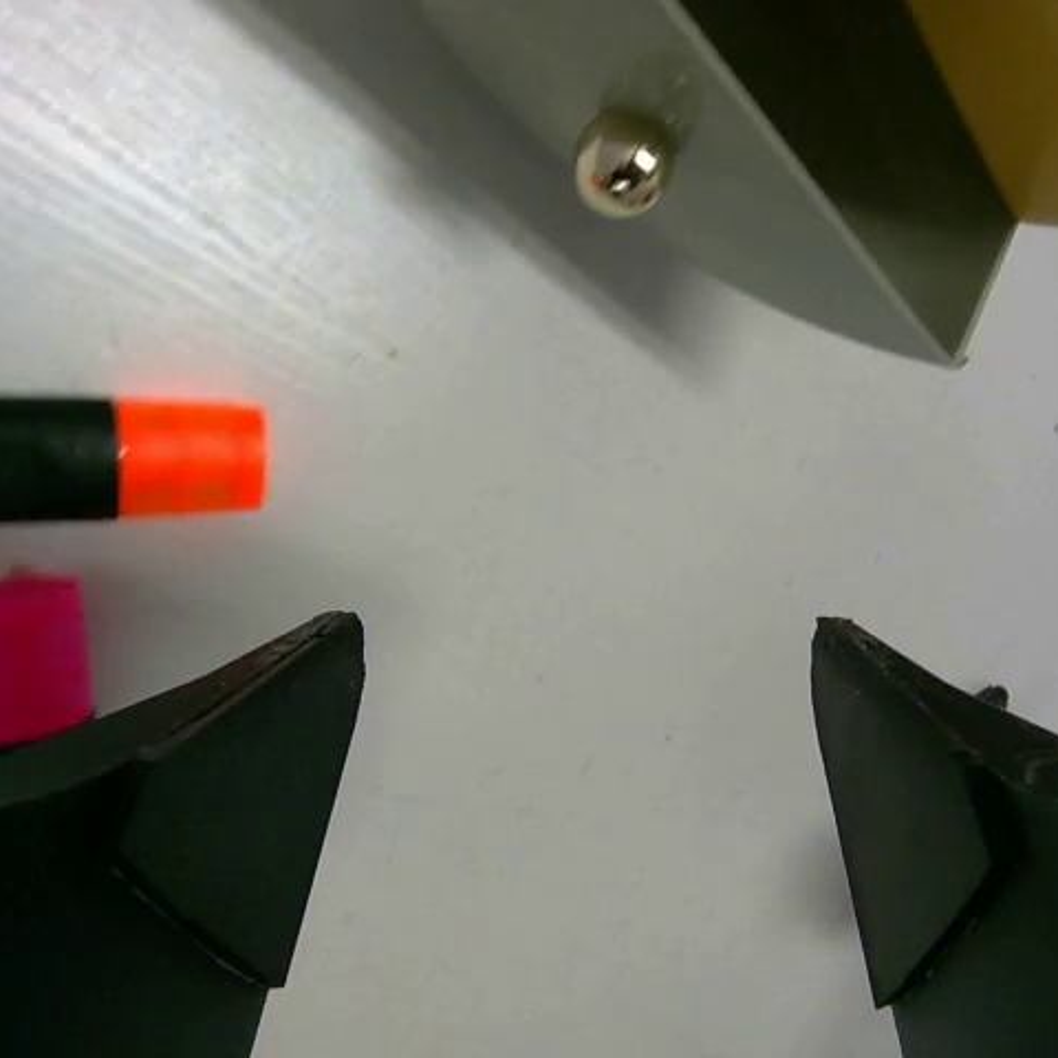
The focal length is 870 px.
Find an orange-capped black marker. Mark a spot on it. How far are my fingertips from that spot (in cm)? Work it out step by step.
Where the fingertips would meet: at (582, 635), depth ≈ 14.9 cm
Orange-capped black marker: at (5, 457), depth ≈ 17.2 cm
Ahead = object depth - fingertip depth = 17.2 - 14.9 = 2.3 cm
Right of the fingertips ≈ -11.7 cm
Down from the fingertips ≈ -3.3 cm
Total distance = √(ahead² + right² + down²) = √(2.3² + (-11.7)² + (-3.3)²) = 12.4 cm
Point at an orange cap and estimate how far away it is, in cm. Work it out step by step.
Position in the image: (186, 457)
Edge pixels: (189, 404), (193, 511)
Span in the image = √((193 - 189)² + (511 - 404)²) = 107 px
True span ≈ 2.5 cm
Distance = focal length · true span / span in the image = 870 · 2.5 / 107 = 20.3 cm
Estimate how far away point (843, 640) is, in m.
0.13
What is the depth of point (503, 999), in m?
0.33
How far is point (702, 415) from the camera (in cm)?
32.1
